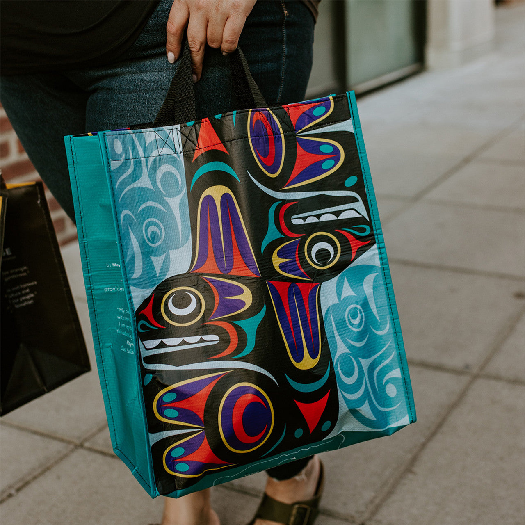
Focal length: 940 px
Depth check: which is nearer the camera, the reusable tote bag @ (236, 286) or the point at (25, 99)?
Of the point at (25, 99) and the reusable tote bag @ (236, 286), the one nearer the lens is the reusable tote bag @ (236, 286).
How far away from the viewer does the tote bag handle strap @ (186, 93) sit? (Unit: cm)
Measured from the camera, the tote bag handle strap @ (186, 93) is 86.0 centimetres away.
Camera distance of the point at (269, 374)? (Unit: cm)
Along the camera's viewing axis, the point at (269, 374) is 85.4 centimetres out.
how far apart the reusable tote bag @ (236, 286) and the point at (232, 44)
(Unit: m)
A string stretched from the reusable tote bag @ (236, 286) to the point at (232, 44) would measure 0.221 metres.
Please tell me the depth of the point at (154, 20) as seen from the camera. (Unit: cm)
In camera coordinates, the point at (154, 20) has a depth of 87.3 centimetres.
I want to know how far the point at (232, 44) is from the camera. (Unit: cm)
The depth of the point at (232, 44) is 86.3 centimetres.
